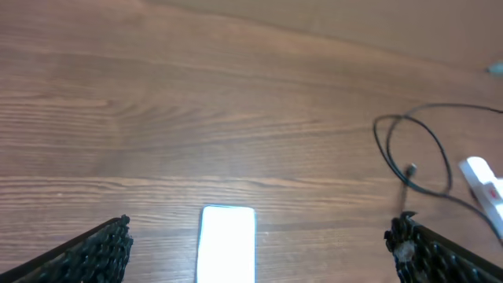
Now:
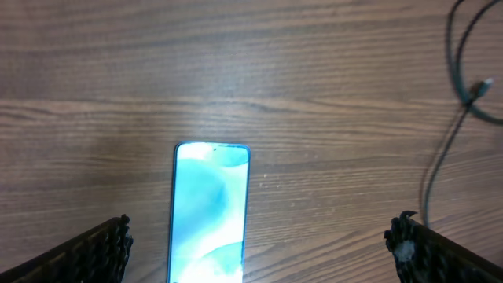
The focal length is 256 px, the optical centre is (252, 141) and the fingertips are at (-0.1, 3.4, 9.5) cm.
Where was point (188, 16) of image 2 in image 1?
[211, 130]
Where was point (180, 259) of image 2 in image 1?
out of view
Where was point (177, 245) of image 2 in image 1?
out of view
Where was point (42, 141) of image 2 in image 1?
[113, 203]
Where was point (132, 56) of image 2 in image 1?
[177, 152]
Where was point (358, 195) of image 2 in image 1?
[342, 251]
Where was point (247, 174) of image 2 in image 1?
[254, 230]
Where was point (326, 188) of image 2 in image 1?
[315, 244]
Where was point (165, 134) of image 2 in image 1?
[195, 200]
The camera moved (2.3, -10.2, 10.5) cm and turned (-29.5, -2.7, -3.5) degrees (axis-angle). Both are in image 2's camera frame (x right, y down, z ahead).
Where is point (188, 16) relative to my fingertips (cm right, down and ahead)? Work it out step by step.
In image 1: (211, 130)
Lens distortion: small
With the camera's turn undone = (211, 130) rotated by (29.5, 2.7, 3.5) degrees = (223, -21)
Parallax in y = -21 − 16 = -37 px
Pixels from centre = -21 − 141 = -162 px
Depth = (focal length × move down − pixels from centre × move ahead) / parallax = (256 × (-10.2) − (-162) × 10.5) / (-37) = (-2611.2 − (-1701)) / (-37) = -910.2 / (-37) = 24.6 cm
Right of the camera = (x − centre x) × depth / focal length = (188 − 252) × 24.6 / 256 = -6.2 cm
Down from the camera = (y − centre y) × depth / focal length = (16 − 141) × 24.6 / 256 = -12.0 cm
From the fingertips = (right, down, depth) − fingertips = (-6.2, -12.0, 24.6) − (-0.1, 3.4, 9.5) = (-6.1, -15.4, 15.1) cm
If I closed now, would that point be between the fingertips? no
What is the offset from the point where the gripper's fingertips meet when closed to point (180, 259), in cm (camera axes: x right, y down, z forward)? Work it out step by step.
In image 1: out of view, so can't triangulate
Estimated depth ≈ 25.2 cm
Right of the camera = (x − centre x) × depth / focal length = (180 − 252) × 25.2 / 256 = -7.1 cm
Down from the camera = (y − centre y) × depth / focal length = (259 − 141) × 25.2 / 256 = 11.6 cm
From the fingertips = (right, down, depth) − fingertips = (-7.1, 11.6, 25.2) − (-0.1, 3.4, 9.5) = (-7.0, 8.2, 15.7) cm
If I closed now, would that point be between the fingertips? no
